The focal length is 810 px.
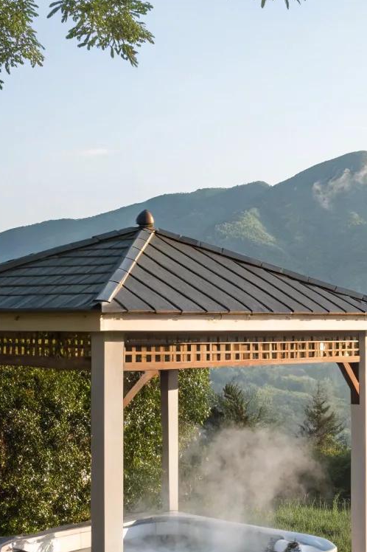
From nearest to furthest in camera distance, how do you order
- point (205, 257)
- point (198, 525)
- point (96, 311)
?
point (96, 311)
point (205, 257)
point (198, 525)

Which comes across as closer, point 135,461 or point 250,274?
point 250,274

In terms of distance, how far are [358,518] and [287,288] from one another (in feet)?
7.05

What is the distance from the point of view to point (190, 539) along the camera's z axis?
8044mm

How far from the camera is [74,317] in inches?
200

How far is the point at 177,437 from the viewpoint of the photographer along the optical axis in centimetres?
887

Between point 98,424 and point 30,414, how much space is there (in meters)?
3.10

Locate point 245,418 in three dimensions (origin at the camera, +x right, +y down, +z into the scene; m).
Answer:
(1.23, 2.82, 15.90)

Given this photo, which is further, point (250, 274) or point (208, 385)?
point (208, 385)

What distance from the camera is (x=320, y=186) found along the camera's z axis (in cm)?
5998

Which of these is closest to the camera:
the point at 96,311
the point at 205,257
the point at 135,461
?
the point at 96,311

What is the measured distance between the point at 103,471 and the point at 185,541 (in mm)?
3244

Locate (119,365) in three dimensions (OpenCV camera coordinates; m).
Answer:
(-0.41, 0.58, 5.26)

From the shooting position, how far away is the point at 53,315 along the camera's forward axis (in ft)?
17.2

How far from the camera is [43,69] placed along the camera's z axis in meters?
9.43

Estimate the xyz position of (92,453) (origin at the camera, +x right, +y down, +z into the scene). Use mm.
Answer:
(-573, 1123, 5156)

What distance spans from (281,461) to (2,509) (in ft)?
28.7

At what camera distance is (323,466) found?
50.6ft

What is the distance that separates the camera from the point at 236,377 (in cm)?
4215

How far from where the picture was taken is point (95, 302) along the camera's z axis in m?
4.83

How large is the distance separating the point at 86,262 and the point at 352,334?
8.06 ft

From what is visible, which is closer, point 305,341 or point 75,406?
point 305,341

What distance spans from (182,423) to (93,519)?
6043mm
